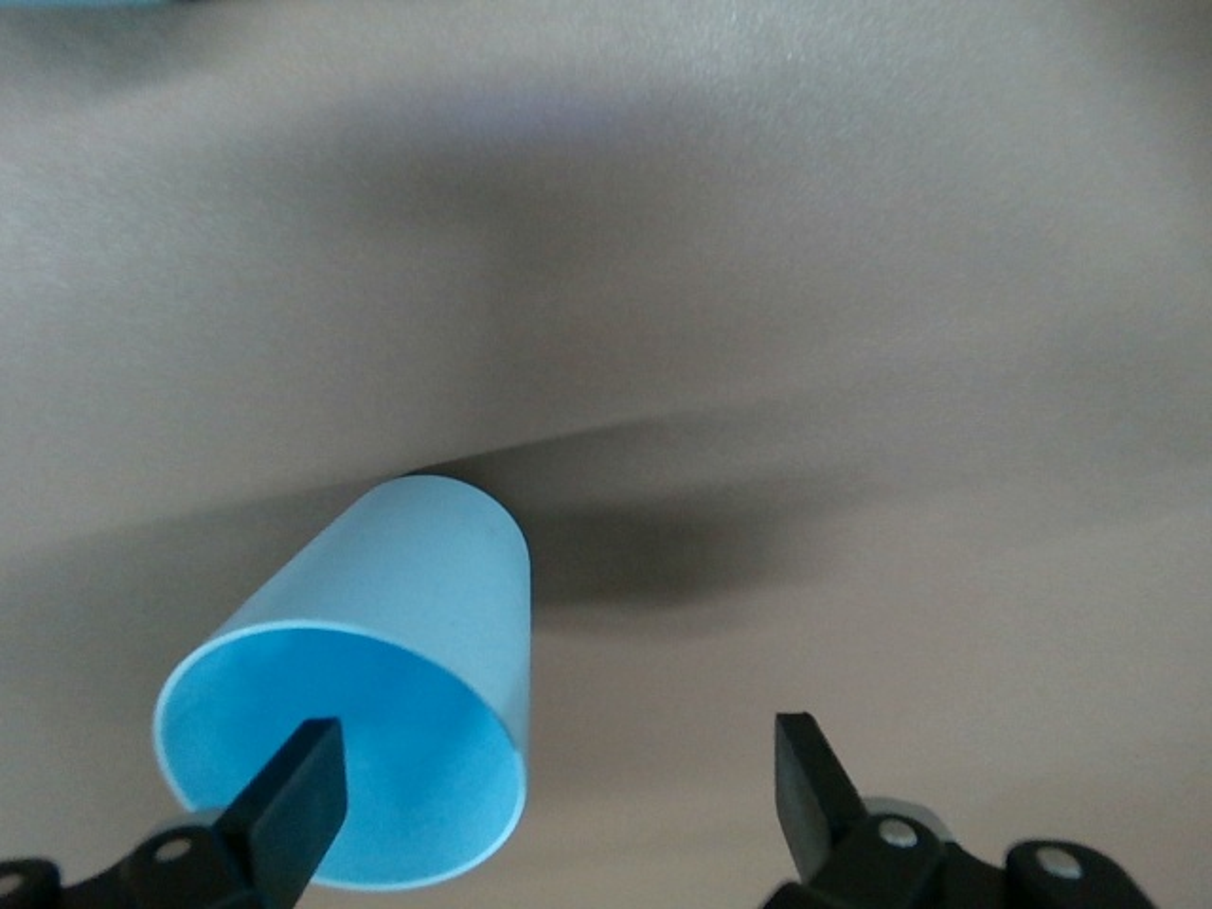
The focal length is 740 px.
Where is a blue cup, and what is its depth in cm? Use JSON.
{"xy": [392, 629], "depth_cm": 14.1}
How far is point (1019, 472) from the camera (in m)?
0.205
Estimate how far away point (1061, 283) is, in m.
0.182
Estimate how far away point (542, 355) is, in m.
0.196
